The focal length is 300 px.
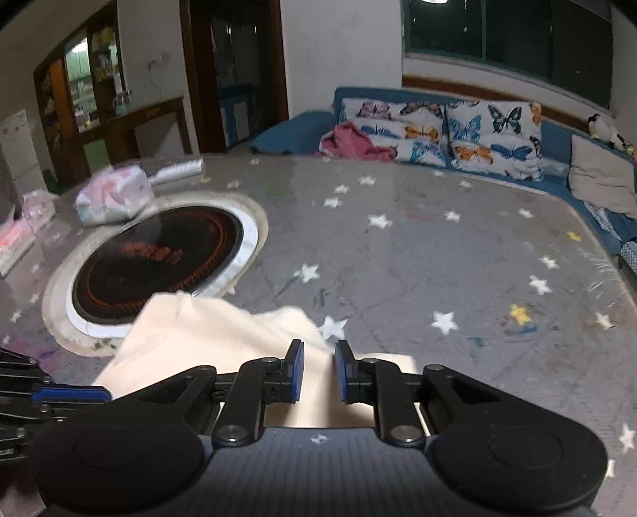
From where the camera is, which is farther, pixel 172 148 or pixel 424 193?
pixel 172 148

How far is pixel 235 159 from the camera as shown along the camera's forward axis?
0.56 m

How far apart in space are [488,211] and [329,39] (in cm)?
179.8

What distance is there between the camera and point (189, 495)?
0.109ft

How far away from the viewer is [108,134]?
155.5 centimetres

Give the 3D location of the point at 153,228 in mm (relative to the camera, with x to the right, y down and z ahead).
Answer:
(-231, -66, 366)

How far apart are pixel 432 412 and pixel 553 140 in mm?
2017

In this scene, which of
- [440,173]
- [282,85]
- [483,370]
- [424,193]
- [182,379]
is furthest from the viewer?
[282,85]

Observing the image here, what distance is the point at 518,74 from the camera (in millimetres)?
1491

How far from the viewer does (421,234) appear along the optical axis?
0.31 metres

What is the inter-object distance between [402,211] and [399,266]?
110 millimetres

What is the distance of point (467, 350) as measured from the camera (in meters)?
0.19

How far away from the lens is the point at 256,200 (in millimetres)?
394

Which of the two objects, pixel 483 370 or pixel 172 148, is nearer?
pixel 483 370

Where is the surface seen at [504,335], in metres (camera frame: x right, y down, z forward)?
(0.147, 0.047, 0.197)

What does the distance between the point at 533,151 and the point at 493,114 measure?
322 mm

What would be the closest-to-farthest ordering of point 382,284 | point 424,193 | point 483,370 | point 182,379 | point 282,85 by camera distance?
point 182,379
point 483,370
point 382,284
point 424,193
point 282,85

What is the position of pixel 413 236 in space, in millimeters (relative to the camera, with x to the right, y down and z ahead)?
(103, -42, 308)

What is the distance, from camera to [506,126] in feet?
4.12

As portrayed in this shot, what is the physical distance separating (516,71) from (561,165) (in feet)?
3.50

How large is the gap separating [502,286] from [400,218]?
0.15 meters

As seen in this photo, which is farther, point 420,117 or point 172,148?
point 172,148

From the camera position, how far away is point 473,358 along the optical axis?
0.18 metres
